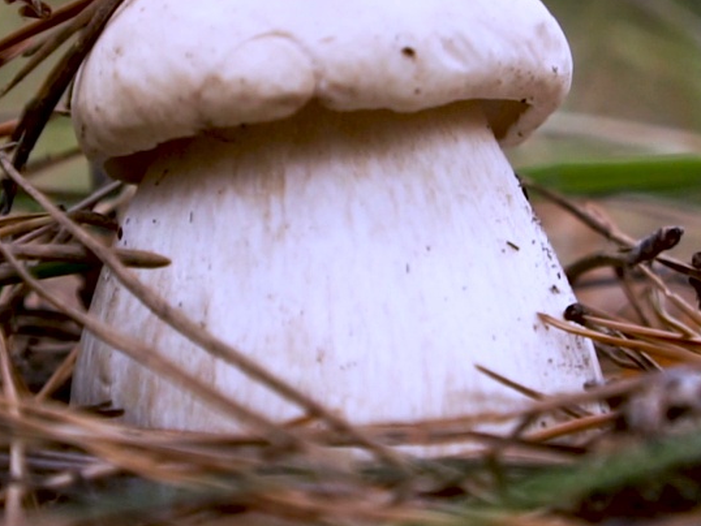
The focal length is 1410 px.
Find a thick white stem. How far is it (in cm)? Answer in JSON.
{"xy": [344, 275], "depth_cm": 17.8}
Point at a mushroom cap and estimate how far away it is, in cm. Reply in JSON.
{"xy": [314, 41], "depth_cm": 16.7}
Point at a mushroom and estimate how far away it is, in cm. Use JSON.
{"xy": [332, 181], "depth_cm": 18.3}
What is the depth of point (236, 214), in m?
0.184
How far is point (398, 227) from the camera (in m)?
0.182
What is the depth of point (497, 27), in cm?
17.6
